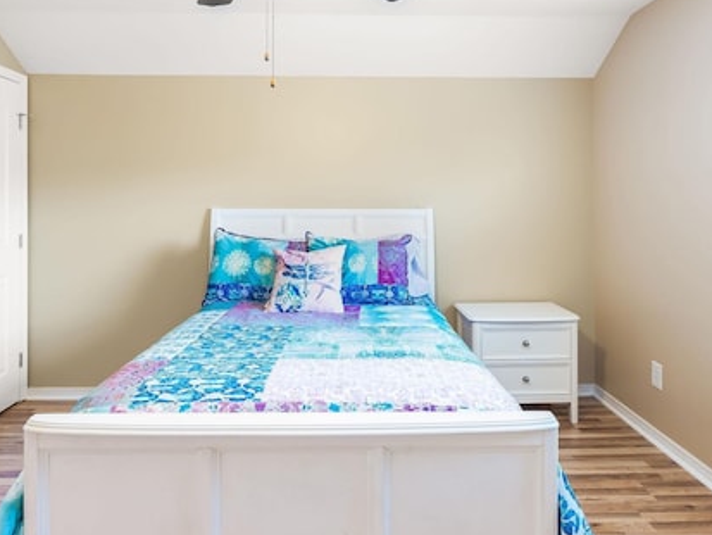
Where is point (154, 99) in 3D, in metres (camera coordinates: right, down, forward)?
(-1.26, -1.05, 3.74)

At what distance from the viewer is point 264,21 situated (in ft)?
11.0

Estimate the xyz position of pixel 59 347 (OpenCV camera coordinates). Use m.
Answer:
(-1.88, 0.51, 3.81)

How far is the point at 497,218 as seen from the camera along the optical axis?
386cm

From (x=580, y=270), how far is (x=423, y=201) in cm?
111

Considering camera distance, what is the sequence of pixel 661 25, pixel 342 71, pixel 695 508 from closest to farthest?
pixel 695 508 → pixel 661 25 → pixel 342 71

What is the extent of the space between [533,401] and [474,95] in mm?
1901

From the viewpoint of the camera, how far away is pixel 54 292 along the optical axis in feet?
12.4

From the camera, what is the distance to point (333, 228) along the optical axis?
12.4 ft

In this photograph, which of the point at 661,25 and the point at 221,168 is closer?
the point at 661,25

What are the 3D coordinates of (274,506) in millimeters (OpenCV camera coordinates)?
(-216, 634, 1607)

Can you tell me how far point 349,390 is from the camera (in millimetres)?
1838

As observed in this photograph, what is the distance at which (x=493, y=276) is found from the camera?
3.88 meters

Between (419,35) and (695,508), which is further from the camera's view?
(419,35)

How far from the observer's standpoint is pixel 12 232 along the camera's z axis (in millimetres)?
3578

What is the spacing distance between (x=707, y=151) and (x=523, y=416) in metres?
1.76

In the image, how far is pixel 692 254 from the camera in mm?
2815

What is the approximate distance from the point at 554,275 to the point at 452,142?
1079mm

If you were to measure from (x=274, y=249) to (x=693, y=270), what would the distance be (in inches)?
84.0

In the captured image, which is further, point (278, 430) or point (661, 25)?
point (661, 25)

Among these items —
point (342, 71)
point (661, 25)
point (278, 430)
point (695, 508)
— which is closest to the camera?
point (278, 430)

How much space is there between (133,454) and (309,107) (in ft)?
8.74

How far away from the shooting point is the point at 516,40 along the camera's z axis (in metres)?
3.55
